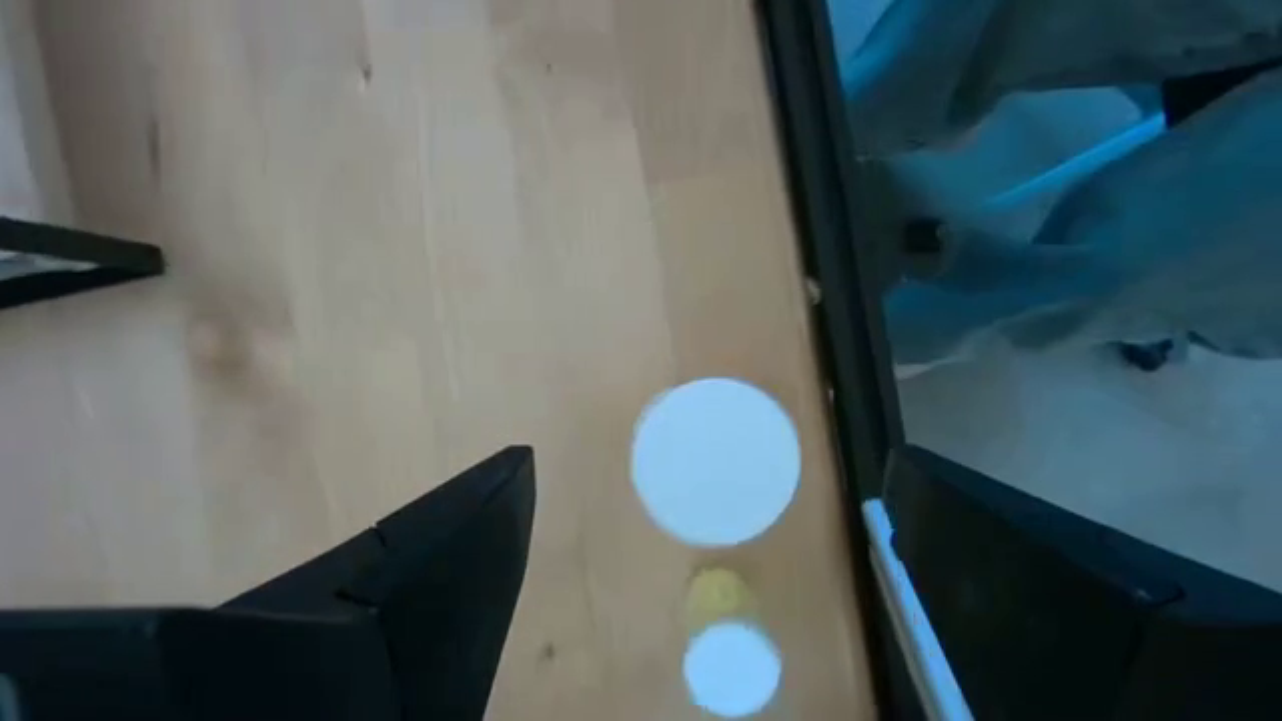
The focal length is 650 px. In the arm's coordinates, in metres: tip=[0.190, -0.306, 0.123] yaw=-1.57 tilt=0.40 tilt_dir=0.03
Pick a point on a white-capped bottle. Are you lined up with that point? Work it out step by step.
White-capped bottle: pixel (716, 461)
Where the gripper would land: (687, 451)
Gap right in the image ≈ 0.008 m
Gap up in the image ≈ -0.002 m
Image right, in the arm's axes = (cos(yaw), sin(yaw)) = (cos(-1.57), sin(-1.57)) = (0.001, -1.000)
Image up, in the arm's axes = (-sin(yaw), cos(yaw)) = (1.000, 0.001)
Move = gap right · image right + gap up · image up = 0.008 · (0.001, -1.000) + (-0.002) · (1.000, 0.001) = (-0.002, -0.008) m
Goal = tip + move = (0.190, -0.306) + (-0.002, -0.008) = (0.188, -0.314) m
Length of the move = √((-0.002)² + (-0.008)²) = 0.008 m
Lined up (within 0.02 m)? 0.008 < 0.02, so yes
